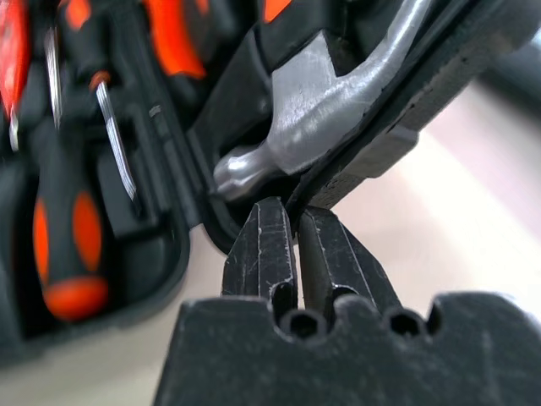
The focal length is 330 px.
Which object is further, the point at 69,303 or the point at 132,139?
the point at 132,139

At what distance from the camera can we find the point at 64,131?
0.498 ft

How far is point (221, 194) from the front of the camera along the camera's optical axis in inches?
5.14

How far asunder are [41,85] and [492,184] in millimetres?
280

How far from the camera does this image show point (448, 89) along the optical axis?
78mm

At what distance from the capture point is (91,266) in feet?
0.418

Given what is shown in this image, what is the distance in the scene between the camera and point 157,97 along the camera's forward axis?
15.2cm

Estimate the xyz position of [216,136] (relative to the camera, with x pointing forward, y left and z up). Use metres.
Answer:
(0.132, 0.021, 0.025)

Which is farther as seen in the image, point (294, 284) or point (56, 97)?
point (56, 97)

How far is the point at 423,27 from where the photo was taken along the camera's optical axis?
2.87 inches

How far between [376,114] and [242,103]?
5.2 centimetres

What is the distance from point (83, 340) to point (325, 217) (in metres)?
0.111

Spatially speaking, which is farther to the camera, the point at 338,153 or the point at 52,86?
the point at 52,86

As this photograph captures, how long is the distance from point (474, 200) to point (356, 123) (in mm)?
177

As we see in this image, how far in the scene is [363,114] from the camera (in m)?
0.082

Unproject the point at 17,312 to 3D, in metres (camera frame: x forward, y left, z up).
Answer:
(0.118, 0.092, -0.041)

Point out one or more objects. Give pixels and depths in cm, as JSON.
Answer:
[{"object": "steel hammer", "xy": [330, 111], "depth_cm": 8.6}]

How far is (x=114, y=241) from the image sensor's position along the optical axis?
0.141 m
